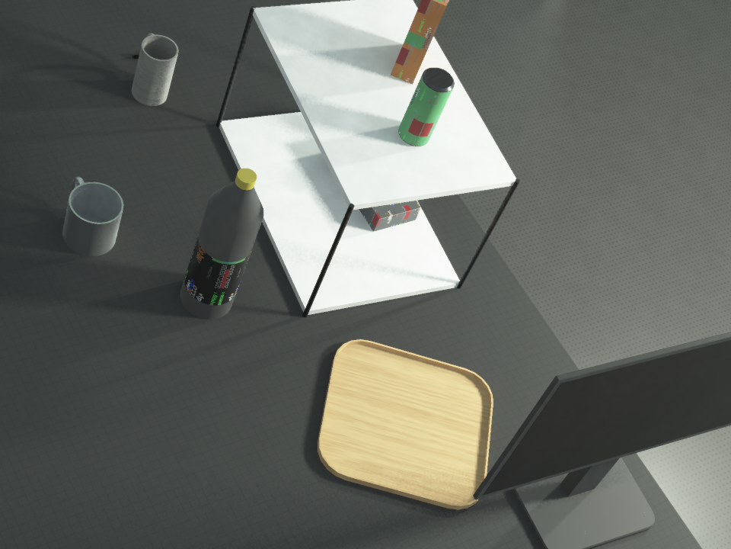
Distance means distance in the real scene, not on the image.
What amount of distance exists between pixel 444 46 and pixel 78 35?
5.580 ft

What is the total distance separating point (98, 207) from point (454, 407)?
68.1cm

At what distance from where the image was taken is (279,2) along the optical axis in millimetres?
2872

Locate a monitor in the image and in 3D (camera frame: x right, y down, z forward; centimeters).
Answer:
[604,432], at (35.4, 23.3, 211.1)

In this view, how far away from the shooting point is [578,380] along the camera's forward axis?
1.898 m

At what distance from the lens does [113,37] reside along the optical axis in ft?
8.790

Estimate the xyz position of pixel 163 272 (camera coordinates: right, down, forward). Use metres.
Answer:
(-0.336, -0.003, 2.378)

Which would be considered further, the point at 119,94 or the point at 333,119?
the point at 119,94

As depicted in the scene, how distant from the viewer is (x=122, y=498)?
210.4 cm

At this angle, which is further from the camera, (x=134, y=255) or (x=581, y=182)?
(x=581, y=182)

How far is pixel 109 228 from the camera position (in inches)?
91.09

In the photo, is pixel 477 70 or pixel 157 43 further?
pixel 477 70

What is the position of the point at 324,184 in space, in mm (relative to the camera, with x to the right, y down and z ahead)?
(-74, -162, 2587)

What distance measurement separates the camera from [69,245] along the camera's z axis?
2.349m

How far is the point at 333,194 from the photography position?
257.9cm

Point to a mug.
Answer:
[154, 69]

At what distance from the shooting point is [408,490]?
225.0 centimetres

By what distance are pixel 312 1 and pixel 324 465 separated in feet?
3.559

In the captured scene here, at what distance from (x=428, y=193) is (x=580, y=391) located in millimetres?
469
